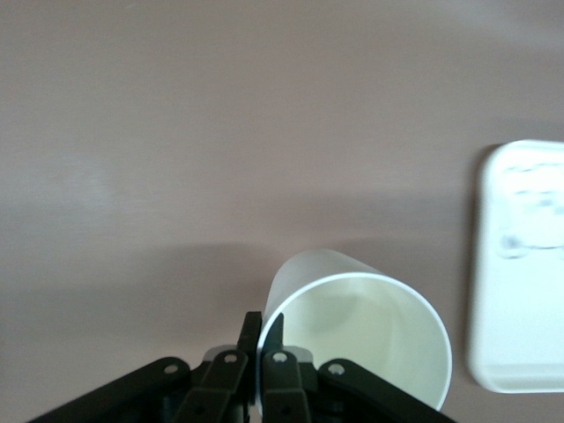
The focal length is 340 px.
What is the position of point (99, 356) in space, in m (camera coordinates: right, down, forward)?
(-0.146, 0.111, 0.266)

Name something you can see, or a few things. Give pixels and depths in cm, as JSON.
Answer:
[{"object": "cup", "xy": [370, 345], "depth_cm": 20.0}]

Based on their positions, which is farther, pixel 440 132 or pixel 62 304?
pixel 440 132

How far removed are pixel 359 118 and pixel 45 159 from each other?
0.248 metres

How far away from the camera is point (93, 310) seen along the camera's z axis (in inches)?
10.39

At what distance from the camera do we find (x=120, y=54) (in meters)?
0.259

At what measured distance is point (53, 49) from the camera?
9.98 inches

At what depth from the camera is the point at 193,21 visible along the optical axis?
0.266 meters

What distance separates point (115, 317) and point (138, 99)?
17.1 centimetres

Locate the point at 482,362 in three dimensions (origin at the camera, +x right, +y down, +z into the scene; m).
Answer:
(0.175, 0.130, 0.299)

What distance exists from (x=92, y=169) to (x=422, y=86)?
0.278 m

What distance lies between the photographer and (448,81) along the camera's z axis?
0.294m

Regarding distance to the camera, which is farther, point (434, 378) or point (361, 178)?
point (361, 178)

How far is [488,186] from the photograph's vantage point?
297 mm

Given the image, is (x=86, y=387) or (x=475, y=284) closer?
(x=86, y=387)

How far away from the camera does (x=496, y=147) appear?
30.2 centimetres

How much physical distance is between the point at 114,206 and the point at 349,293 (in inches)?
7.39

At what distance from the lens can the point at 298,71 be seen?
0.278 metres
